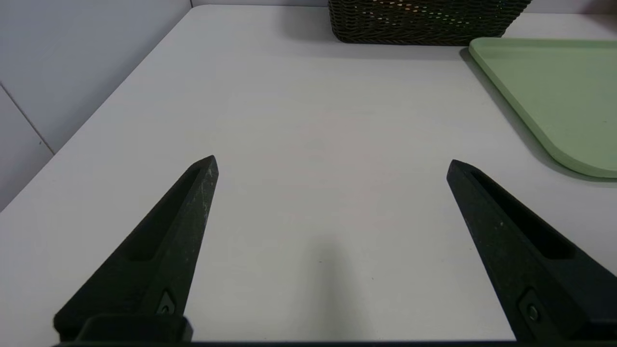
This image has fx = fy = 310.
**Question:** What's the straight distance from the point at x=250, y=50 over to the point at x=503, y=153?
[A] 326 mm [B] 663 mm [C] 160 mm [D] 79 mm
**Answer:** A

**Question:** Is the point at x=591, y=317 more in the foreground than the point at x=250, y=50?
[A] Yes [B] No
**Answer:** A

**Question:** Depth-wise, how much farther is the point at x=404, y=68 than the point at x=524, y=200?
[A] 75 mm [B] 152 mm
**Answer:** B

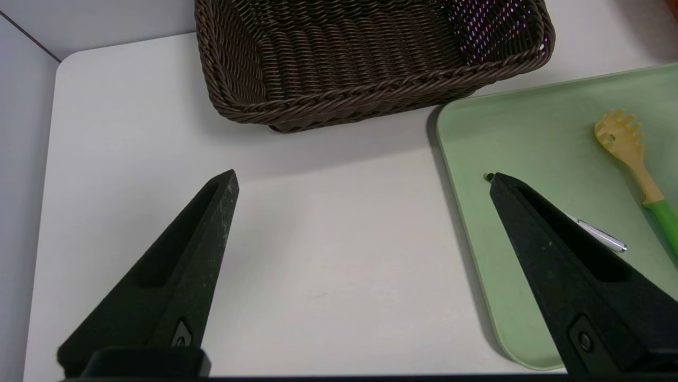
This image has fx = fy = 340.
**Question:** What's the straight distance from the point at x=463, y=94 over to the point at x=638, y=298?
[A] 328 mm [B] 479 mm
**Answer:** A

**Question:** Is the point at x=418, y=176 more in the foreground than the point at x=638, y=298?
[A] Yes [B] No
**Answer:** B

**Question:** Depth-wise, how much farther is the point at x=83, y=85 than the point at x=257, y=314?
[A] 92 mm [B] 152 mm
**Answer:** A

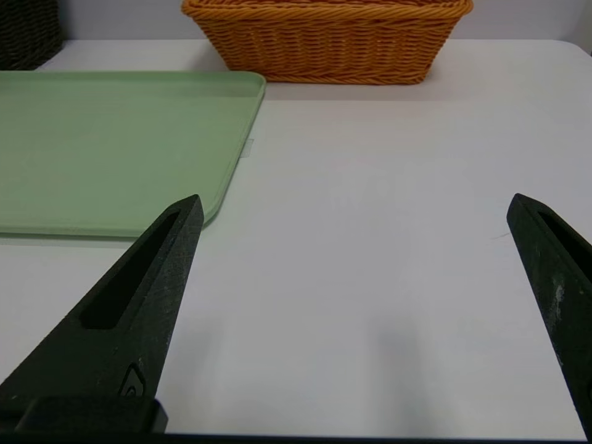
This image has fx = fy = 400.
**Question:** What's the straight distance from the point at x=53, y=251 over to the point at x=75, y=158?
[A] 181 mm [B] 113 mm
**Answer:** B

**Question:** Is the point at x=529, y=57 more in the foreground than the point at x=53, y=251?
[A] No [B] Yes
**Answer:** A

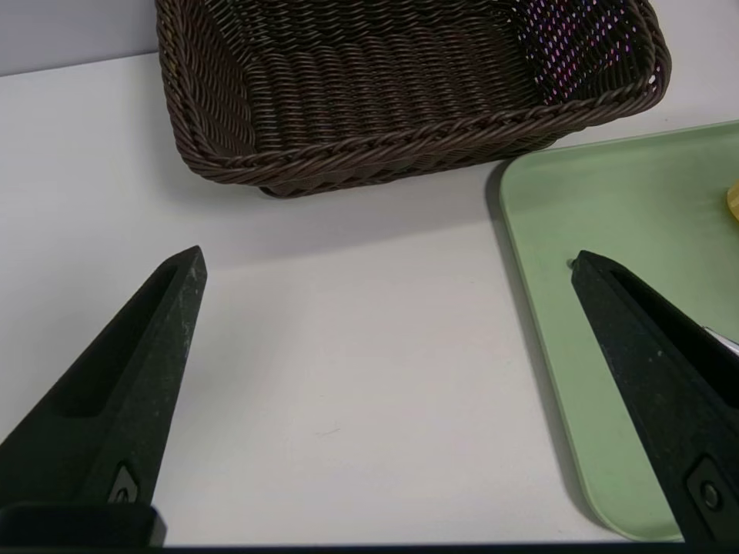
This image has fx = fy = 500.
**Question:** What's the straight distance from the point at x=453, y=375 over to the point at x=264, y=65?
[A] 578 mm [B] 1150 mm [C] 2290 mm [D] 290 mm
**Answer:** D

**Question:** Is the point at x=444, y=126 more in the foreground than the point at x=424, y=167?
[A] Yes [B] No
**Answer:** A

